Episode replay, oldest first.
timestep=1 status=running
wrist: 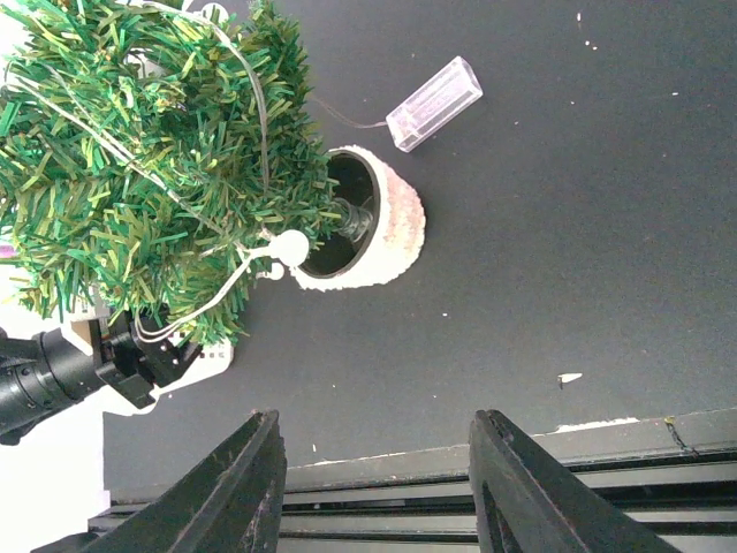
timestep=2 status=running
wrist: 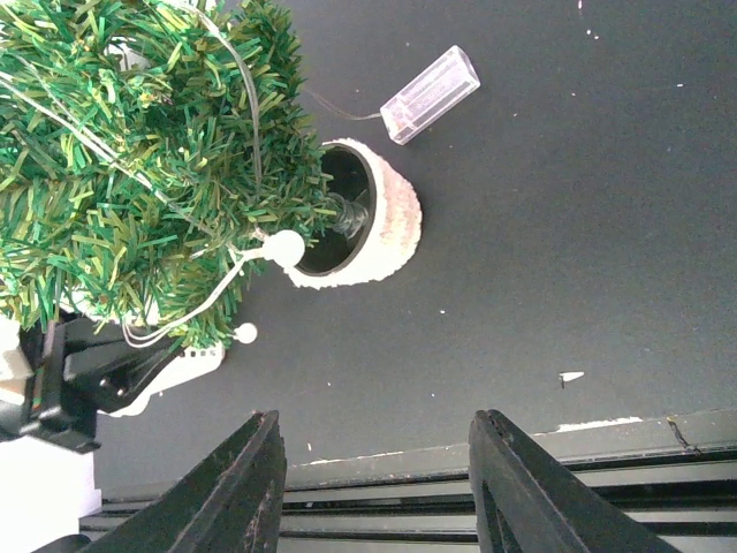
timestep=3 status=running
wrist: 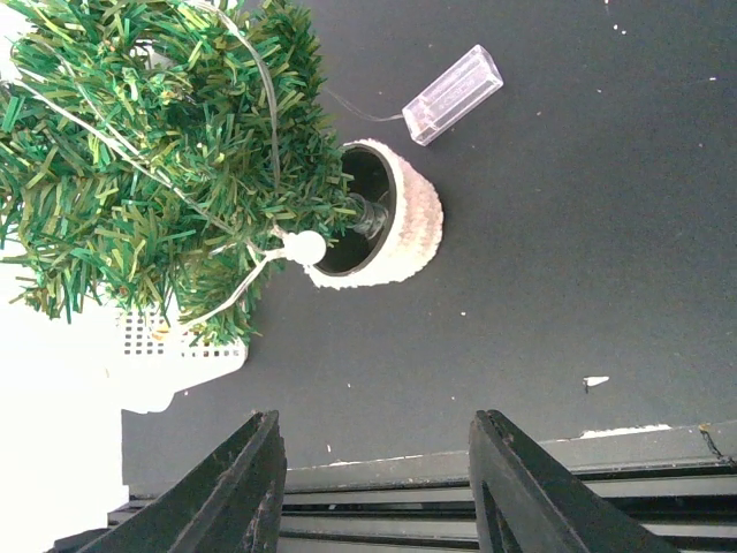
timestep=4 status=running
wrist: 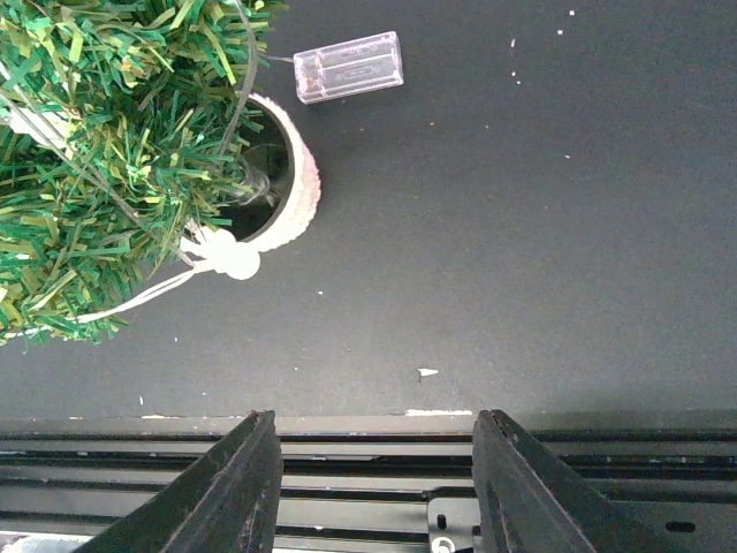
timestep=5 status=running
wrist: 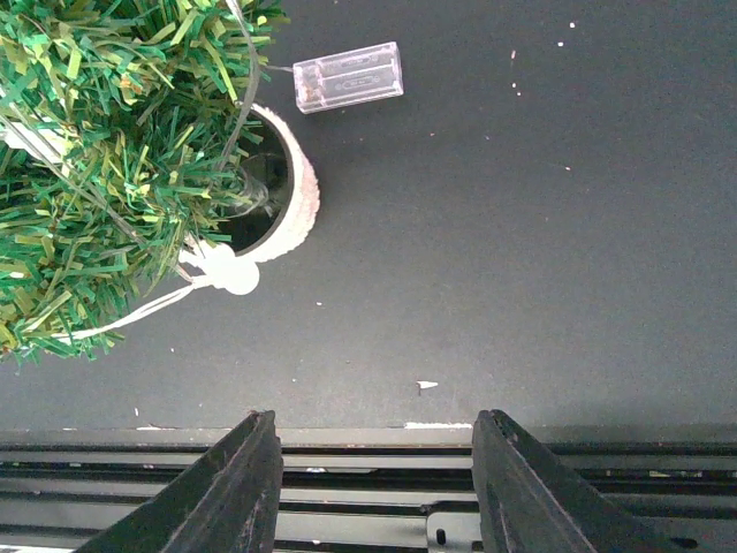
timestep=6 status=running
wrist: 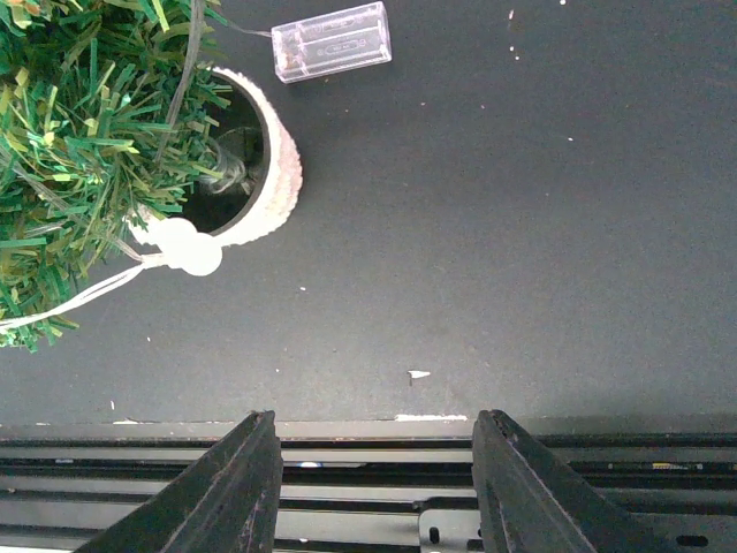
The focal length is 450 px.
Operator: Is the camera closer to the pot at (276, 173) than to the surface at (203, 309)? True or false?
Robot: True.
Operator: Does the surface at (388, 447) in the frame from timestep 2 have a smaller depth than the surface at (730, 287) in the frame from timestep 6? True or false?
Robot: False.
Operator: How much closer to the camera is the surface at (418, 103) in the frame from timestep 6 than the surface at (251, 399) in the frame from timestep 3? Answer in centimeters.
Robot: 20.8 cm.
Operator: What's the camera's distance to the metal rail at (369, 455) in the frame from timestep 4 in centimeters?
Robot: Around 34.0 cm.
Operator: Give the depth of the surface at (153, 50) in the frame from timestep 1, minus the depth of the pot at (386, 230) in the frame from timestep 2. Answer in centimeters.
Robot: -11.1 cm.
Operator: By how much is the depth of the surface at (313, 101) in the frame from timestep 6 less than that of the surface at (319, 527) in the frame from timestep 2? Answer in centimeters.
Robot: 8.7 cm.
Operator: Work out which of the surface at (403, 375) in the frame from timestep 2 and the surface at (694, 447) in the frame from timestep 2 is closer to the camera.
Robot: The surface at (694, 447) in the frame from timestep 2.
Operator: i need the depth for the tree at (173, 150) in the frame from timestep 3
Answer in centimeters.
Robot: Around 17.1 cm.
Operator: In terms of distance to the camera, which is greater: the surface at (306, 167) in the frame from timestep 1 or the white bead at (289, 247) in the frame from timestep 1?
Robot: The surface at (306, 167) in the frame from timestep 1.
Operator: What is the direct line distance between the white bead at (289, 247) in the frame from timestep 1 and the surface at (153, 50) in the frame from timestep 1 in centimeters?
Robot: Around 10.1 cm.
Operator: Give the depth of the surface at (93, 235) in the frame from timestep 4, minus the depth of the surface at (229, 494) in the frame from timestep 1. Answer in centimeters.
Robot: 7.3 cm.
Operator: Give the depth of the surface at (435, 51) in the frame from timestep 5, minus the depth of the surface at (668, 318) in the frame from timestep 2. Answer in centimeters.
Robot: 7.6 cm.
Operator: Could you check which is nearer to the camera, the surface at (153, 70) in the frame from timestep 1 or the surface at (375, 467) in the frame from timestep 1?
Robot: The surface at (153, 70) in the frame from timestep 1.
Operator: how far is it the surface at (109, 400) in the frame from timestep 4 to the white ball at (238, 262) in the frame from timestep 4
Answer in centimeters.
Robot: Around 28.0 cm.
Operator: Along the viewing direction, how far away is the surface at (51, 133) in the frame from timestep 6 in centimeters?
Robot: Around 8.8 cm.
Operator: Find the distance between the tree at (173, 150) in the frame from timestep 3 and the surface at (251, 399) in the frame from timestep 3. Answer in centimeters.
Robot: Around 37.9 cm.
